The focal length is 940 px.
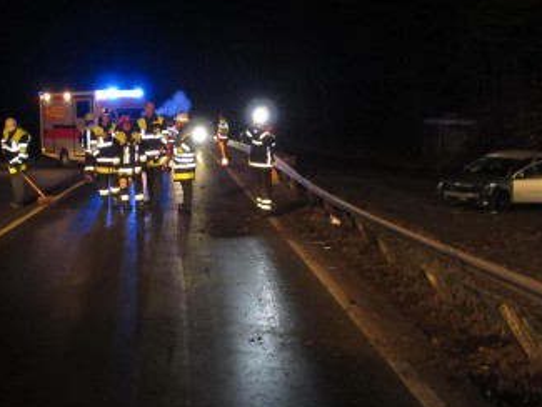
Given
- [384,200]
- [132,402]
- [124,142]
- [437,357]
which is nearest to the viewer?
[132,402]

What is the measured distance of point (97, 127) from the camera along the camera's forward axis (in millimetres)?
18187

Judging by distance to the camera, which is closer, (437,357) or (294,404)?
(294,404)

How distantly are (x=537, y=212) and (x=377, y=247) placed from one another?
9.73 meters

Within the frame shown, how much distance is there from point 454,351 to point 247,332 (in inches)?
68.1

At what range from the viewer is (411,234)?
10054mm

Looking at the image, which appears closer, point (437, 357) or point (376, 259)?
point (437, 357)

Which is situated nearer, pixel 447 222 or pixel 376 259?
pixel 376 259

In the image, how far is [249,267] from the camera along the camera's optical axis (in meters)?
11.7

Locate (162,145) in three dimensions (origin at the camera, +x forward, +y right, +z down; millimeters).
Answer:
(18631, -2152, -1144)

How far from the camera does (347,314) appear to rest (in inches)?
354

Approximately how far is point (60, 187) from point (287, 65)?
54.5m

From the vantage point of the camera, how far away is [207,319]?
28.3ft

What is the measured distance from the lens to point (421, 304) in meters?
9.31

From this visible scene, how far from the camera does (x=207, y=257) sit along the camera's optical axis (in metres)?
12.4

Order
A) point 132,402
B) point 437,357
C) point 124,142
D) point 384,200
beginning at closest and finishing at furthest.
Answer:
point 132,402, point 437,357, point 124,142, point 384,200

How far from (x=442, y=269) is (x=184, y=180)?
29.3ft

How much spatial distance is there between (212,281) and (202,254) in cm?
204

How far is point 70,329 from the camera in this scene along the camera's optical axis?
8.14m

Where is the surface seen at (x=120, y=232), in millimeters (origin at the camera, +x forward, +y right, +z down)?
(14889, -2390, 466)

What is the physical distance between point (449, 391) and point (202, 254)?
655 centimetres

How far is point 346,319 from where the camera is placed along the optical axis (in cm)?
878

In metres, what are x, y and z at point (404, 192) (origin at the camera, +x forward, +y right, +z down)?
(26.99, 3.73, -0.31)
